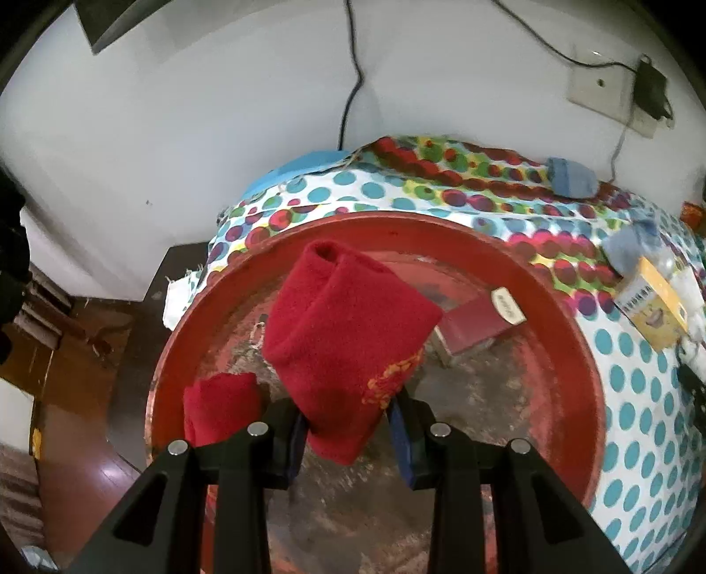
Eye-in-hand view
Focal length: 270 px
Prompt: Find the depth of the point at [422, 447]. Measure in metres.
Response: The camera is 0.068 m from the point at [422, 447].

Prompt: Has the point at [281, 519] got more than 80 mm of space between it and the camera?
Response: yep

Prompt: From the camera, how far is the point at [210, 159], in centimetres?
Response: Somewhere near 34.5 cm.

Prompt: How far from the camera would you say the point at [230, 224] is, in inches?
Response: Approximately 10.8 in.

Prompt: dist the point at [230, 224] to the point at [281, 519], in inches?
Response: Looks like 11.4 in.

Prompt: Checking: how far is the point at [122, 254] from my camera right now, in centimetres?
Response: 64.9 cm.

